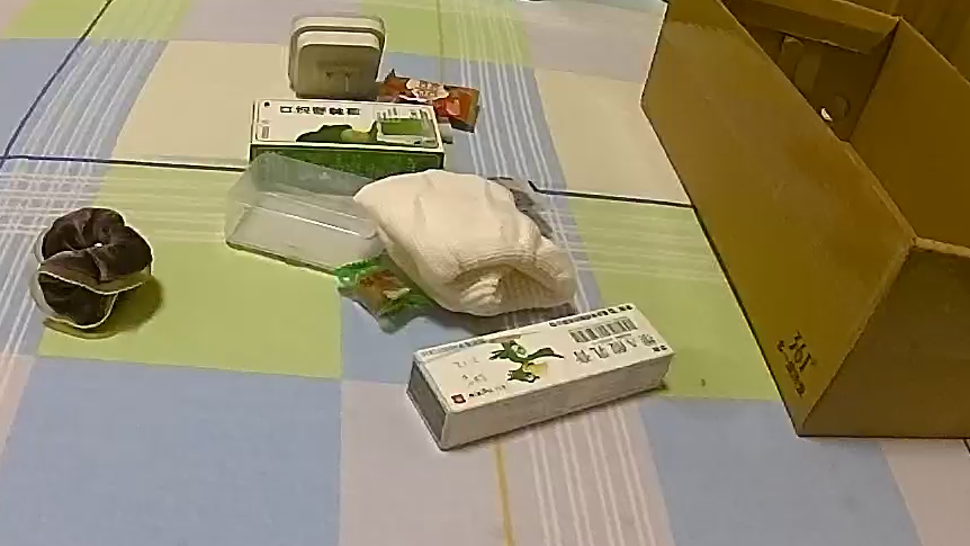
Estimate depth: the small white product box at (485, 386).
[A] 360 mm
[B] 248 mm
[A] 360 mm
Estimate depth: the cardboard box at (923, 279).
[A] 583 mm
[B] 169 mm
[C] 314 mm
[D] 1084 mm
[C] 314 mm
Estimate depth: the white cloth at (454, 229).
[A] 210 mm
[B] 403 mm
[B] 403 mm
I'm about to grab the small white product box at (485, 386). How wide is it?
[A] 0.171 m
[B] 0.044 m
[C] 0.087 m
[B] 0.044 m
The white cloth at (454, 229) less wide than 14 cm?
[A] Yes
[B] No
[A] Yes
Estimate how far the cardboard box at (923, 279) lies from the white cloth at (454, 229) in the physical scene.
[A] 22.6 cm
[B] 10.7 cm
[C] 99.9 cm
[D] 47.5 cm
[A] 22.6 cm
